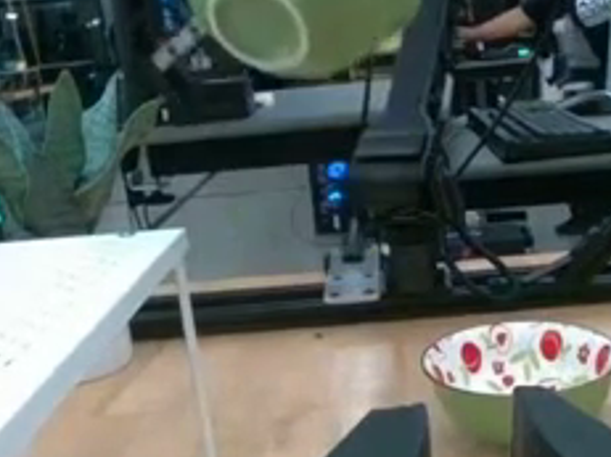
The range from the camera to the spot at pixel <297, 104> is 1265 millimetres.
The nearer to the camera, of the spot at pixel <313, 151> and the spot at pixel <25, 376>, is the spot at pixel <25, 376>.
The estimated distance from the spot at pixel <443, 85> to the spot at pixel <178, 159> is 529 millimetres.
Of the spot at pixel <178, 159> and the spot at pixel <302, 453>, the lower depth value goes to the spot at pixel <302, 453>.
